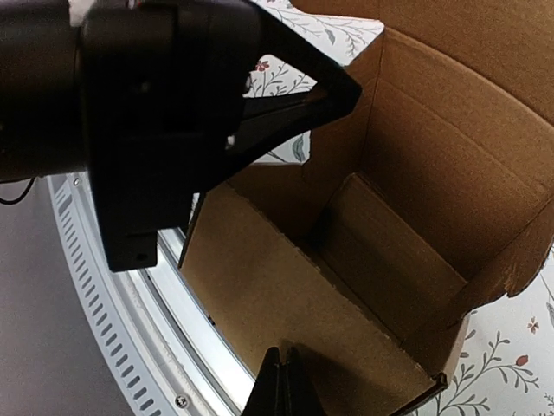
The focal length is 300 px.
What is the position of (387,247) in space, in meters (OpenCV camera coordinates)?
(0.072, 0.027, 0.184)

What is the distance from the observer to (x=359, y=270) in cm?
18.9

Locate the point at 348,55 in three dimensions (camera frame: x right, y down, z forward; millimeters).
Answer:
(74, -158, 276)

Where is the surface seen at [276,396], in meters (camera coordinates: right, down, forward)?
(0.000, 0.048, 0.064)

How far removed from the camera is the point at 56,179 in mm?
323

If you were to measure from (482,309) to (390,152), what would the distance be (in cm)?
12.5

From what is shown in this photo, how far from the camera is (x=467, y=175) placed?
0.413 ft

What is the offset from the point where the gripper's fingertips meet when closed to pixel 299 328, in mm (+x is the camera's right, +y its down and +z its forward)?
(6, -12, 1)

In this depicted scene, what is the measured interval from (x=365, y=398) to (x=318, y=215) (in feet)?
0.451

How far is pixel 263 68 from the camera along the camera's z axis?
0.977 ft

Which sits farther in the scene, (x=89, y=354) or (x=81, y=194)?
(x=81, y=194)

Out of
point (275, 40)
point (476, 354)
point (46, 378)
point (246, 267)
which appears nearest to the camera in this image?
point (275, 40)

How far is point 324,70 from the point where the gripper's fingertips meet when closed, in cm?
10.1

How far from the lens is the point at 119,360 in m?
0.204

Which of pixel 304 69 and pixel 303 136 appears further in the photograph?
pixel 303 136

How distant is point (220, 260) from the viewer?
0.118 m

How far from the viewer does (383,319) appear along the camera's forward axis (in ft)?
0.577

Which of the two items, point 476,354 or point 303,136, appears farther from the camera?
point 303,136

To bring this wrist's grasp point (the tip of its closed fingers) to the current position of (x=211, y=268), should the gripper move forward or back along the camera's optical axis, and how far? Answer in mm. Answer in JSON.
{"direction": "forward", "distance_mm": 30}

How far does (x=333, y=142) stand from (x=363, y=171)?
44 mm

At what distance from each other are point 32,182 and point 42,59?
1.428 feet

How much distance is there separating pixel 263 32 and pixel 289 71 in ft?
0.787

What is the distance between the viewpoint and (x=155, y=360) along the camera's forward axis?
0.651 feet

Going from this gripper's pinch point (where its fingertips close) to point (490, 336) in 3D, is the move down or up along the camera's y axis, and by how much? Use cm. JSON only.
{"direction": "down", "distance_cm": 3.5}

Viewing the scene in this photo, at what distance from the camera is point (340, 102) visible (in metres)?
0.116

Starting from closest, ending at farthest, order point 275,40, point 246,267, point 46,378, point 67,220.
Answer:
point 275,40 → point 246,267 → point 46,378 → point 67,220
